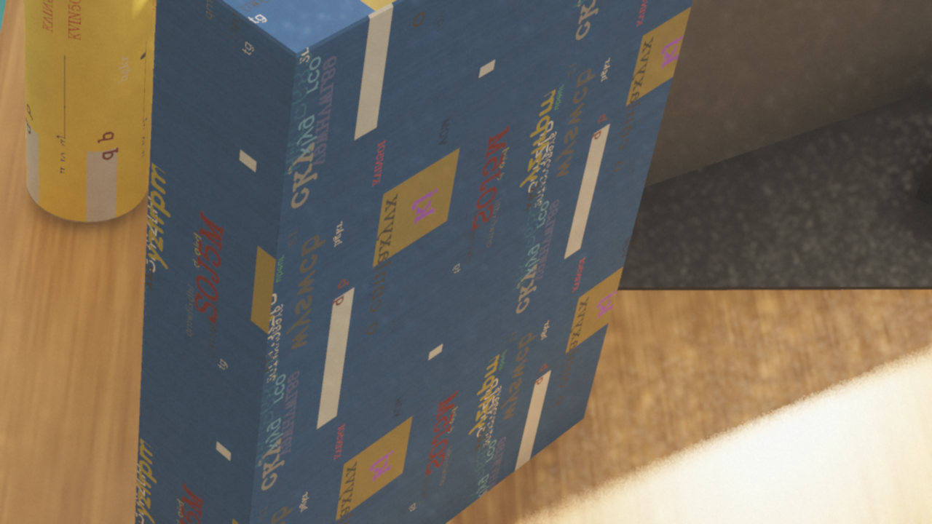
camera to point <216, 33> distance pls
Round it. -> 23 inches
What's the camera-distance offset of point <646, 197> beyond point <468, 22>? Round it. -> 14 inches
Identify the one closer to the camera: point <595, 167> or point <20, 41>. -> point <595, 167>
What distance separates point <48, 19> from the camera? Round it. -> 33 inches
From this vantage point, how far off is point <850, 40>? Round it. -> 39 inches
How far is point <850, 40> to point <216, 33>? Round it. -> 19 inches
